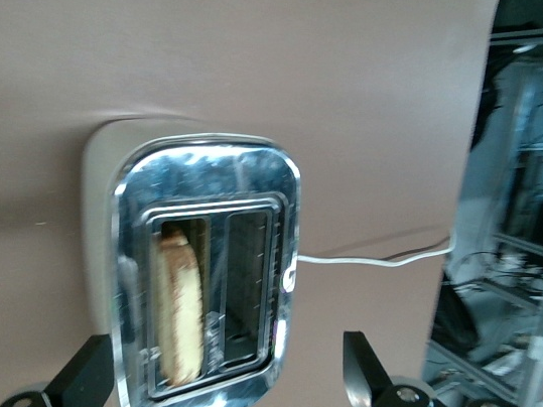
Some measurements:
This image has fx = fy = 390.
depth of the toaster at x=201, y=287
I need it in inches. Approx. 11.6 inches
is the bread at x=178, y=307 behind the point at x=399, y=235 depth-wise No
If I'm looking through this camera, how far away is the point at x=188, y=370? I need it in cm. Approx. 30.0 centimetres
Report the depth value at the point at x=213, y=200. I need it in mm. Approx. 277 millimetres
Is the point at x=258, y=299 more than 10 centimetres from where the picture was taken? Yes
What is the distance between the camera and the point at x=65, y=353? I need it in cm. Approx. 43.1 centimetres
